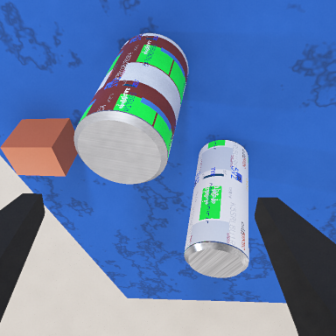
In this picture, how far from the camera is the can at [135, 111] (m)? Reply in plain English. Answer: The camera sees the can at [135, 111] at a depth of 0.20 m.
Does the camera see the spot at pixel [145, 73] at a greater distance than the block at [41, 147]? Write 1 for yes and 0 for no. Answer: 0
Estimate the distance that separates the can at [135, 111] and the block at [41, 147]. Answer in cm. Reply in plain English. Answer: The distance of the can at [135, 111] from the block at [41, 147] is about 17 cm.
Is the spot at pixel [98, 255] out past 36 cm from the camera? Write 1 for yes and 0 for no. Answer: 1
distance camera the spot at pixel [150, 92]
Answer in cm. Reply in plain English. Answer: The estimated depth of the spot at pixel [150, 92] from the camera is 22 cm.
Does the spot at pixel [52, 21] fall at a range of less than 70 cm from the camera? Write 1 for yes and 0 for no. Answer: 1
